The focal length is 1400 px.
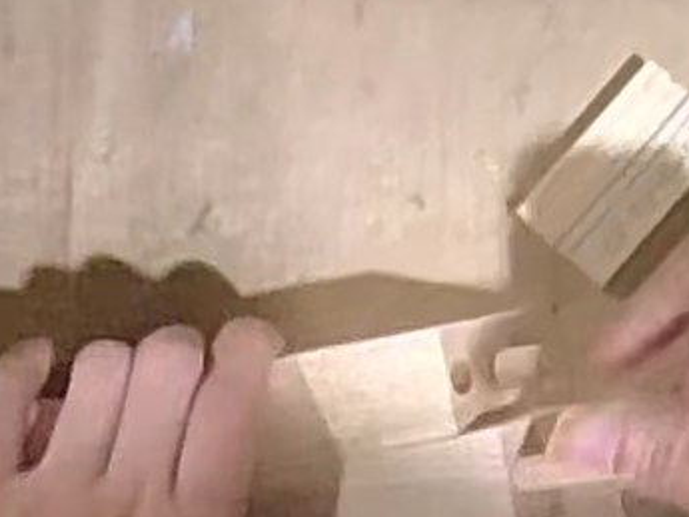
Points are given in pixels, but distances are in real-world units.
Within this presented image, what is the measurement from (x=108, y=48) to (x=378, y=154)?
88mm

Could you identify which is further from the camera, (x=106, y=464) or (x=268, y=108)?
(x=268, y=108)

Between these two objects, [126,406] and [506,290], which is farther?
[506,290]

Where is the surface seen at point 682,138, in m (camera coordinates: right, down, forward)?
(0.105, -0.037, 0.434)

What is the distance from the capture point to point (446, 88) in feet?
1.442

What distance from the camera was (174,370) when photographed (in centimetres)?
37.6

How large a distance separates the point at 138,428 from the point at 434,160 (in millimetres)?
131

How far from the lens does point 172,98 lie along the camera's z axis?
434mm

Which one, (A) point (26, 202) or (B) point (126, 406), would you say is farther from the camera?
(A) point (26, 202)

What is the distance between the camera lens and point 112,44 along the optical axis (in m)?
0.432

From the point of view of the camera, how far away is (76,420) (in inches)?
14.61

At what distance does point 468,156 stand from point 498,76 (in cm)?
2.7

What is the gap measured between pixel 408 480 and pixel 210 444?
0.058 meters

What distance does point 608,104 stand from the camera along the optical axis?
0.438 m

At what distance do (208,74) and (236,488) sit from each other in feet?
0.439

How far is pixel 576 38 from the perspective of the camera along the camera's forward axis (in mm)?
443

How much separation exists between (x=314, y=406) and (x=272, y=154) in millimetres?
88

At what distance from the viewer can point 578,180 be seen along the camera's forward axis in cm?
43.4

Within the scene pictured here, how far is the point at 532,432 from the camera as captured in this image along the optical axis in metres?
0.417

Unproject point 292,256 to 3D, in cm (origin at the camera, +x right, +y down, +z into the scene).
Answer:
(-1.6, -0.1, 43.6)

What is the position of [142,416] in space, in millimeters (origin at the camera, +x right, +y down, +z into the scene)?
(-53, 41, 370)
